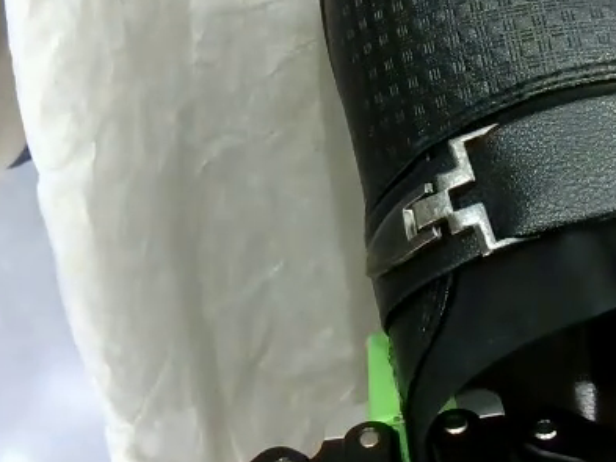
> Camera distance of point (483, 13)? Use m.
0.105
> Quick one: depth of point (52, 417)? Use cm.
140.9
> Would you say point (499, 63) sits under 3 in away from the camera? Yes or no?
No
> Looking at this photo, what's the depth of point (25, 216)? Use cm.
118.3
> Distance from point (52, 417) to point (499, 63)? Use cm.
160.3
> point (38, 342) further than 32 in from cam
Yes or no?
Yes
